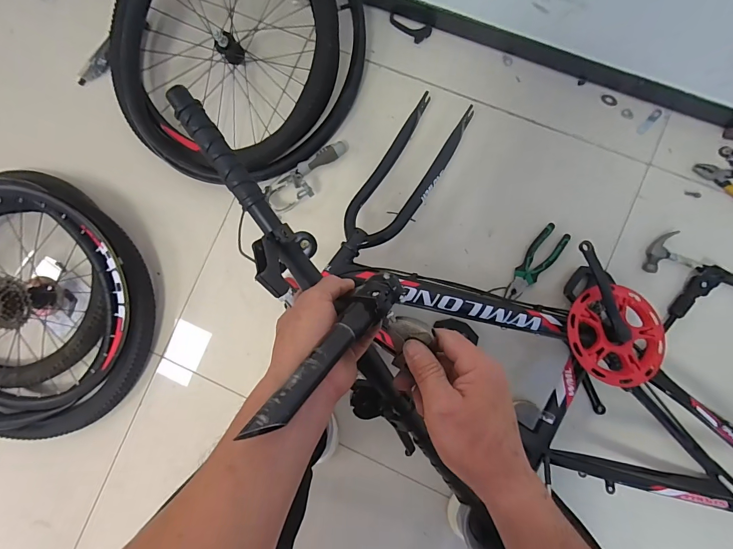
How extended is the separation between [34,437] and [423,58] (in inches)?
46.84

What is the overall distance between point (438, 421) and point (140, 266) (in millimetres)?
735

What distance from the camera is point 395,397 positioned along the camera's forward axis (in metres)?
0.41

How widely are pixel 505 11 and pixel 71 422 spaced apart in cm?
125.9

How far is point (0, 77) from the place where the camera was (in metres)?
0.88

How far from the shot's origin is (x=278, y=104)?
79.0cm

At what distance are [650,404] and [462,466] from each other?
26.25 inches

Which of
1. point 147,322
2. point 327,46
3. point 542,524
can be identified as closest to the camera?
point 542,524

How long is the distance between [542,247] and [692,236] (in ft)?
0.90

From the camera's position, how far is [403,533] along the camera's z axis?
2.697ft

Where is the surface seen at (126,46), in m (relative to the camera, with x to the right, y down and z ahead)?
(-0.483, -0.458, 0.704)

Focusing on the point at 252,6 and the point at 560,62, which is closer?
the point at 560,62

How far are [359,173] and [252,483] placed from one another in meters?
0.66

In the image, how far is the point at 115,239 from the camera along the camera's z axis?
2.361 ft

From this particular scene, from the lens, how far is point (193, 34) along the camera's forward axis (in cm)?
83.9

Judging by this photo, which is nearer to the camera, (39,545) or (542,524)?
(542,524)

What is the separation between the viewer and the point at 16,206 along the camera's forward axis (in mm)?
728

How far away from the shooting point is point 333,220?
0.78m

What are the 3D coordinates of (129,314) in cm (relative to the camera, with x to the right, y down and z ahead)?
(-49.2, 8.3, 72.8)

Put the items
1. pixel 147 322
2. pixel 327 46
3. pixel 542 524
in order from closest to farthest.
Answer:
pixel 542 524 < pixel 327 46 < pixel 147 322

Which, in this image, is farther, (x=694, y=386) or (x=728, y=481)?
(x=694, y=386)

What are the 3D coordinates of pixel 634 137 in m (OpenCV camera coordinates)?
(0.547, -0.279, 0.716)

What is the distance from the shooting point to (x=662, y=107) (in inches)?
28.05
